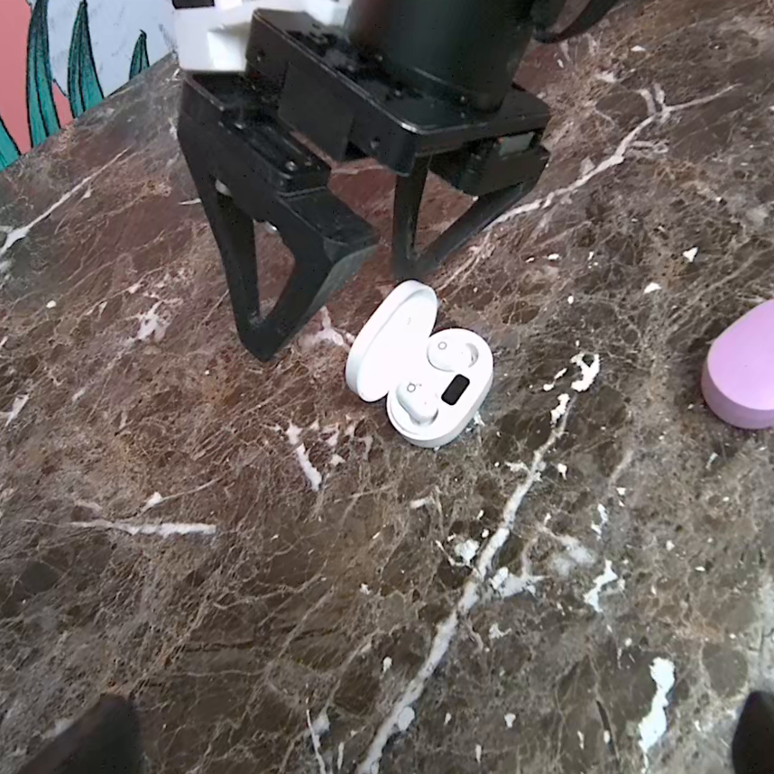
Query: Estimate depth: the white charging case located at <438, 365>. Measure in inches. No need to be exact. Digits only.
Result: 11
